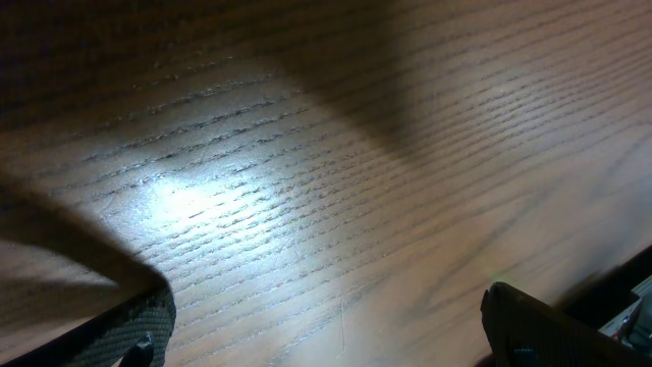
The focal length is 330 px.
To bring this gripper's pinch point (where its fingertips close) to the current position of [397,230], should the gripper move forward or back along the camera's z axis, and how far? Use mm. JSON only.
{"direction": "forward", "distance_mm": 37}

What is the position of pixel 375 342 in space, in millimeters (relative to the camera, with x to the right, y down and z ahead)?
(25, 84, 175)

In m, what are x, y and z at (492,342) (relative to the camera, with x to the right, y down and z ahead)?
(0.045, 0.044, 0.091)

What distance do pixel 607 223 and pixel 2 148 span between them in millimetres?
345

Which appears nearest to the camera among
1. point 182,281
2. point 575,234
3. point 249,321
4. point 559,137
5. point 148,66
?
point 148,66

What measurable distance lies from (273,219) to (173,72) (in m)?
0.049

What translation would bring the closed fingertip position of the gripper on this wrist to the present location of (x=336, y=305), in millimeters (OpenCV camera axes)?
(4, 18, 44)

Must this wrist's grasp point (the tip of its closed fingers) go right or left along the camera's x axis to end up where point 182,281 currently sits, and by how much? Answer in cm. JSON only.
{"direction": "left", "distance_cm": 4.2}

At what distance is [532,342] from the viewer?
0.244 feet

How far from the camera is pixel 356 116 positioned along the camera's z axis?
0.095 m

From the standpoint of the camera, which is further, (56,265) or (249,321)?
(249,321)

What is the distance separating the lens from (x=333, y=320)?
0.145 metres

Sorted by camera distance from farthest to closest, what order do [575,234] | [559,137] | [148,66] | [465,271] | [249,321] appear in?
[575,234] > [465,271] > [559,137] > [249,321] > [148,66]

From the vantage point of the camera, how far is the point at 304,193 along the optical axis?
100 mm

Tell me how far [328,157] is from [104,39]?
0.059m

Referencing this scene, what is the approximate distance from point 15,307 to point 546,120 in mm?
188

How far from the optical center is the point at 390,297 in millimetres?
157

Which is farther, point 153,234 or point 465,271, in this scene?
point 465,271

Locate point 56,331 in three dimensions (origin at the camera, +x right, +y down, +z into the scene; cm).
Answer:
(-7.2, 3.9, 8.6)

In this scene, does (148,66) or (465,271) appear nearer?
(148,66)

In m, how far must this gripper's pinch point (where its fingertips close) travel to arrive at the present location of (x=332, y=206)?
0.030

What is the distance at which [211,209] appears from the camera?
0.089 metres

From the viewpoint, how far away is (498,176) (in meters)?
0.146

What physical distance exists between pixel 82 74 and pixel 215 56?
2.5cm

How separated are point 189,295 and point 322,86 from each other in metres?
0.073

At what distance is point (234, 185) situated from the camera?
0.088 meters

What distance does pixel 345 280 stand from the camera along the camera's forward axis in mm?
134
